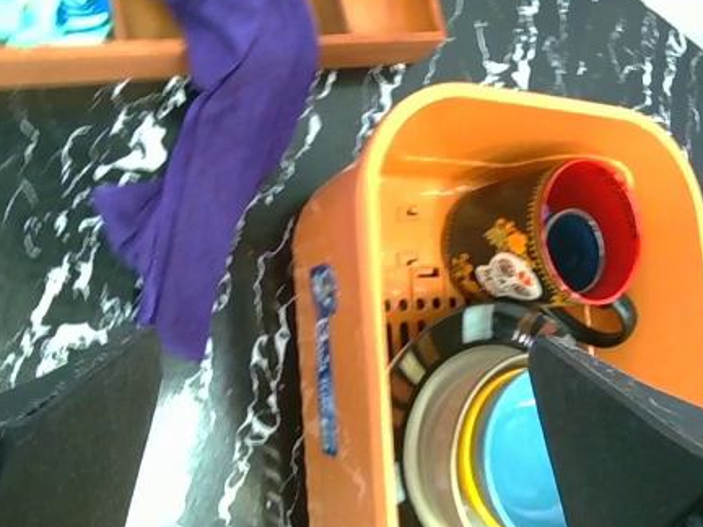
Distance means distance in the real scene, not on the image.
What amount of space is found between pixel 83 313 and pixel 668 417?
0.393m

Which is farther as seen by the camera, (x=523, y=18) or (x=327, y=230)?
(x=523, y=18)

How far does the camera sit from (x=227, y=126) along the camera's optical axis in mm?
456

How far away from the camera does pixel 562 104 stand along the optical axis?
40.0 cm

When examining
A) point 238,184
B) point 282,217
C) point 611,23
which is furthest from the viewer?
point 611,23

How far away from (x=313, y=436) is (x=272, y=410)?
0.055m

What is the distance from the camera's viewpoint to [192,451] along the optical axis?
436 mm

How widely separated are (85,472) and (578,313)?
0.473 m

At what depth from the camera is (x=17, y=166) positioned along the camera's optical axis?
41.1cm

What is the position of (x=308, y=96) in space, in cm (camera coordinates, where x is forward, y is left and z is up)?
(51.3, 3.5, 13.4)

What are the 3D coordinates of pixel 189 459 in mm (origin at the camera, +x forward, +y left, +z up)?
(435, 111, -135)

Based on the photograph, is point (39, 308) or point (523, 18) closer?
point (39, 308)

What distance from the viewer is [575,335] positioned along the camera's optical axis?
1.674 ft

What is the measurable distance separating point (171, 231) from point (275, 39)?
0.149 meters

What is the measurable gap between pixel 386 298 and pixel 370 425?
18.6 centimetres

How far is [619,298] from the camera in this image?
18.35 inches

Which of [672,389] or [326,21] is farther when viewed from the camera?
[326,21]

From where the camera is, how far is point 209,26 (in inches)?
16.11

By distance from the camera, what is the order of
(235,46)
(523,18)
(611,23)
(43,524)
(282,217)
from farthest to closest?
(611,23) > (523,18) > (282,217) > (235,46) > (43,524)

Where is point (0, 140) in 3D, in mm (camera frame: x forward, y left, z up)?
(409, 226, 79)

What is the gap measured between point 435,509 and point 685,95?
585 mm

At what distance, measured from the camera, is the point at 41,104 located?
1.386ft

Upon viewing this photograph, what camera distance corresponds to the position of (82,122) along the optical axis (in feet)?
1.420
